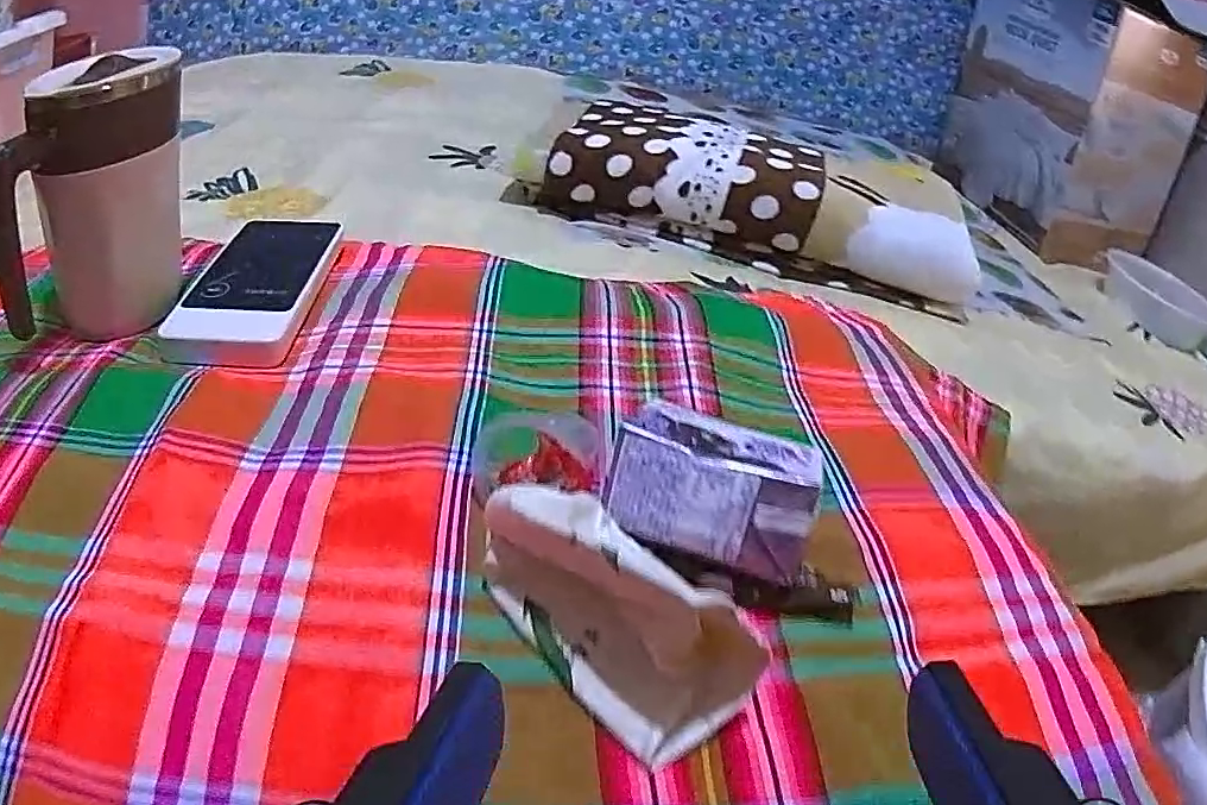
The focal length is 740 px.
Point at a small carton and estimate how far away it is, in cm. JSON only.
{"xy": [702, 486], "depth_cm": 23.6}
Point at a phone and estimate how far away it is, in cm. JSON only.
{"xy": [240, 314], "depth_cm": 29.2}
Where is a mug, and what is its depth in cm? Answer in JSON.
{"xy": [101, 266], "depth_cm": 24.7}
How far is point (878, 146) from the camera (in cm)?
133.2
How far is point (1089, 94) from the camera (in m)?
0.959
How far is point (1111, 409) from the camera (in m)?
0.712
